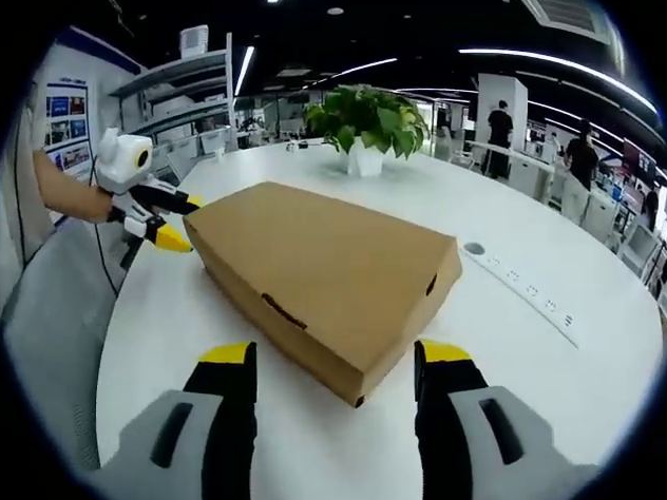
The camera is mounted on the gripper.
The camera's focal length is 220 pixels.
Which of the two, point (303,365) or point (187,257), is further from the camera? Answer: point (187,257)
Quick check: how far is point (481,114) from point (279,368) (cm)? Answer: 592.0cm
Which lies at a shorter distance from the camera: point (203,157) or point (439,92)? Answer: point (203,157)
